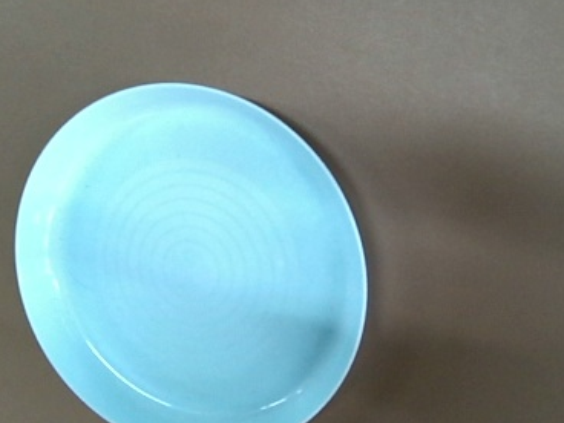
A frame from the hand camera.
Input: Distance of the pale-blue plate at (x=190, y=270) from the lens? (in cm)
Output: 30 cm
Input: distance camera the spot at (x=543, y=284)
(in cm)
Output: 25 cm
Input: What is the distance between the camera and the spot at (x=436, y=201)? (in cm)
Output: 26 cm
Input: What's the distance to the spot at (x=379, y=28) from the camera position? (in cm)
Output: 26 cm
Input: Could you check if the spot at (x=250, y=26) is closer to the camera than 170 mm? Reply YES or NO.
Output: NO
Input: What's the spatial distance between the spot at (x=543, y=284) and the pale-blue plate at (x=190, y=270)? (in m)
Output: 0.16 m
